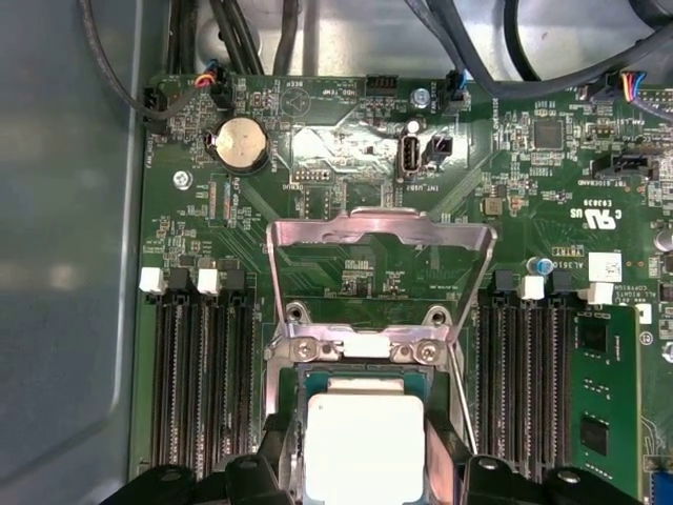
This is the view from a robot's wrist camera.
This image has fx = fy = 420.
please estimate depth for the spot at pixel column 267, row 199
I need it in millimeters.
166 millimeters
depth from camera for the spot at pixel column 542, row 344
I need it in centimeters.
15.7 centimeters
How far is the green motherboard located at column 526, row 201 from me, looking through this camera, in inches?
6.5 inches
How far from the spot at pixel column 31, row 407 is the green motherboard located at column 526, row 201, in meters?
0.179 meters
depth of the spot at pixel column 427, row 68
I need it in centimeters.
18.3 centimeters
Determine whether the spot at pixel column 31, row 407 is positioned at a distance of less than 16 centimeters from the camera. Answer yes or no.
yes
